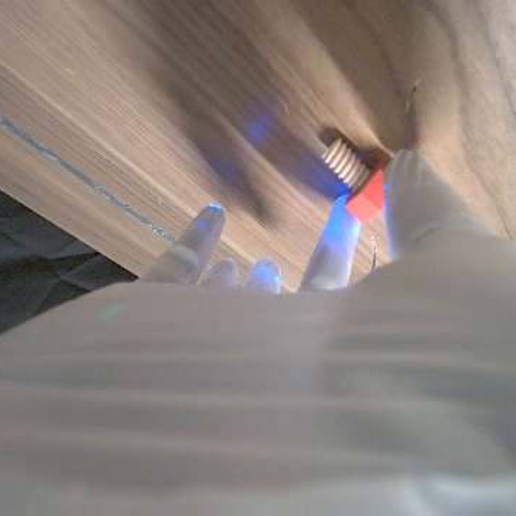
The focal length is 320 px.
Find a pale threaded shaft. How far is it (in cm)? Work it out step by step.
Location: (341, 158)
Edge pixels: (329, 146), (362, 182)
Size in the image = √((362 - 329)² + (182 - 146)²) = 49 px
True size ≈ 2.1 cm
Distance from the camera = focal length · true size / size in the image = 320 · 2.1 / 49 = 13.7 cm
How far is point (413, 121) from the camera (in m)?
0.124
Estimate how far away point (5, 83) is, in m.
0.219
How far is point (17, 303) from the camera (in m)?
0.466
